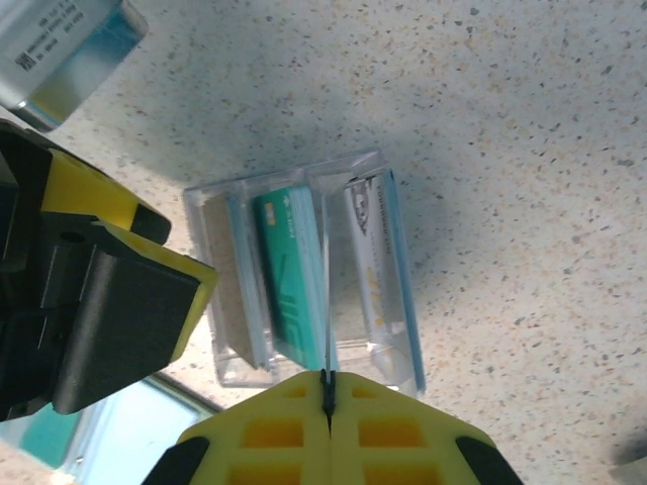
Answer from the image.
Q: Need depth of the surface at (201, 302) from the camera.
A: 0.141 meters from the camera.
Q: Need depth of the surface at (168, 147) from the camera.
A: 0.241 meters from the camera.
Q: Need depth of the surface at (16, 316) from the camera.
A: 0.104 meters from the camera.
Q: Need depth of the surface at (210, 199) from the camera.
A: 0.232 meters from the camera.
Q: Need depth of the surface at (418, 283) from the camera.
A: 0.224 meters from the camera.
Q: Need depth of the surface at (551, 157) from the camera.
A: 0.204 meters from the camera.
